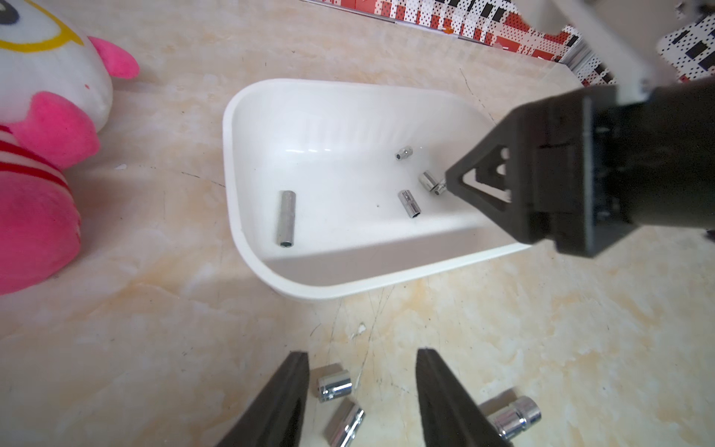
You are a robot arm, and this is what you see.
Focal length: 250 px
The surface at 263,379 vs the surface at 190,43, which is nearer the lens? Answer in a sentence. Comparing the surface at 263,379 and the surface at 190,43, the smaller distance from the camera belongs to the surface at 263,379.
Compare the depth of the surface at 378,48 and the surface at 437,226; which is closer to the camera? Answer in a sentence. In the comparison between the surface at 378,48 and the surface at 437,226, the closer to the camera is the surface at 437,226.
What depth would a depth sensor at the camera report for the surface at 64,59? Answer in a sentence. Seen from the camera, the surface at 64,59 lies at a depth of 15.0 centimetres.
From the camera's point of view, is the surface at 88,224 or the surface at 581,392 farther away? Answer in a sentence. Comparing how far the surface at 581,392 and the surface at 88,224 are from the camera, the farther is the surface at 581,392.
